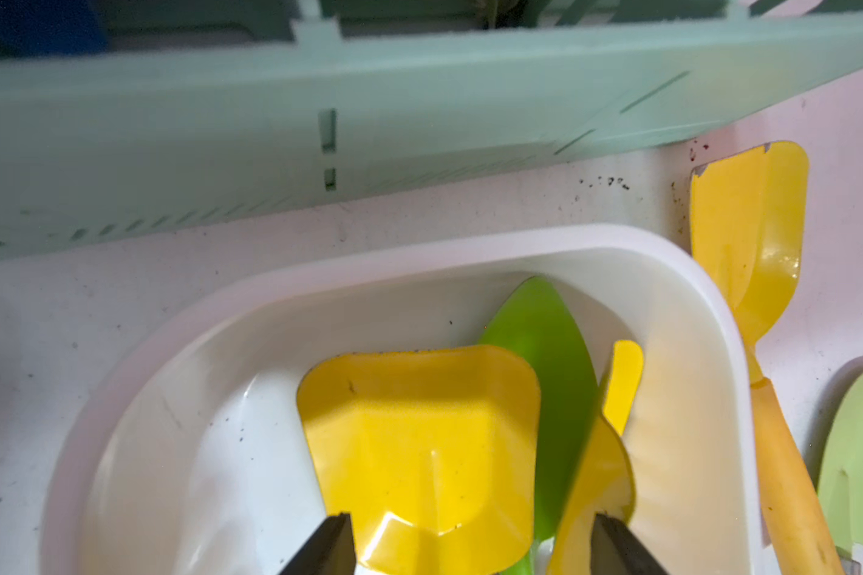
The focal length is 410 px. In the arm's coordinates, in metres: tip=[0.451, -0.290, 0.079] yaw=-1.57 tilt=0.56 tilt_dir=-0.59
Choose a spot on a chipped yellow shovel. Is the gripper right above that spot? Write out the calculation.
Chipped yellow shovel: at (420, 424)
Going straight down, the gripper lands at: (435, 485)
Offset right in the picture ≈ -0.005 m
Offset up in the picture ≈ 0.019 m
Picture right, in the arm's axes = (cos(yaw), sin(yaw)) = (cos(-1.57), sin(-1.57)) = (0.001, -1.000)
Picture up, in the arm's axes = (-sin(yaw), cos(yaw)) = (1.000, 0.001)
Move = offset right × picture right + offset up × picture up = -0.005 × (0.001, -1.000) + 0.019 × (1.000, 0.001) = (0.019, 0.005) m
Target = tip + move = (0.451, -0.290) + (0.019, 0.005) = (0.470, -0.285) m
Length of the move = √(0.019² + 0.005²) = 0.01965 m
Lined up (within 0.02 m)? 0.01965 < 0.02, so yes
